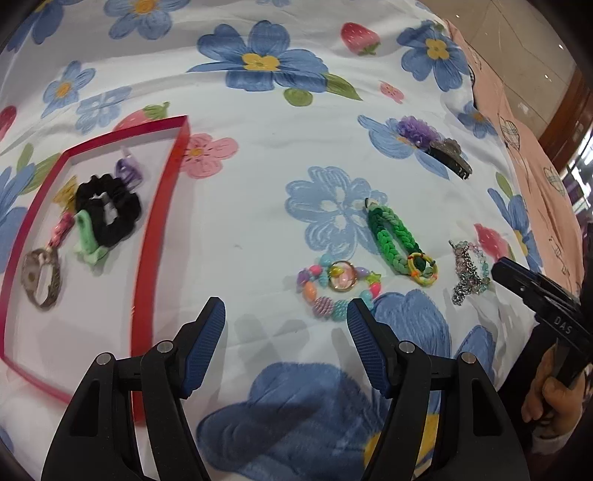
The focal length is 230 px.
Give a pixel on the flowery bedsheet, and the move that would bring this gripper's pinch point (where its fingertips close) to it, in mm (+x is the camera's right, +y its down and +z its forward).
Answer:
(259, 155), offset (-27, -126, 96)

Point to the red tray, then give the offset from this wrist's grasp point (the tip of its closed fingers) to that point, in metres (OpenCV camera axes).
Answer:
(163, 222), offset (-0.097, -0.051, 0.033)

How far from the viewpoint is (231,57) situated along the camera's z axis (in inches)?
13.12

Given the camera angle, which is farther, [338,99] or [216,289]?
[338,99]

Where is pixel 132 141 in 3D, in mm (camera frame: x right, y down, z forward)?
(-192, -128, 219)

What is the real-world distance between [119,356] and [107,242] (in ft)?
0.308

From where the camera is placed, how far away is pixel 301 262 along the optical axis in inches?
6.81

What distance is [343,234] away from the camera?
19.5cm

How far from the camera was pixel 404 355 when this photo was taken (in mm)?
69

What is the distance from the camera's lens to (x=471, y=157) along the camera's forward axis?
0.394 m

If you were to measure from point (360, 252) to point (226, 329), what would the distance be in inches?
4.86

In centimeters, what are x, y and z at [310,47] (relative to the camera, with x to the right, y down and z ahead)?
(5.7, -45.4, 38.3)

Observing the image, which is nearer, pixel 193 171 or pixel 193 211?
pixel 193 211

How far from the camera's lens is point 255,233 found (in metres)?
0.179

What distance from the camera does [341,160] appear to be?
0.793 feet

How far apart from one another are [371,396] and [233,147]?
257mm

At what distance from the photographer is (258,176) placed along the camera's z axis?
21.2 cm

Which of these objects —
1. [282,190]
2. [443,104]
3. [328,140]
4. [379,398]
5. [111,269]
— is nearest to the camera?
[379,398]

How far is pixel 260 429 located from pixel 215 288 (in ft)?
0.319
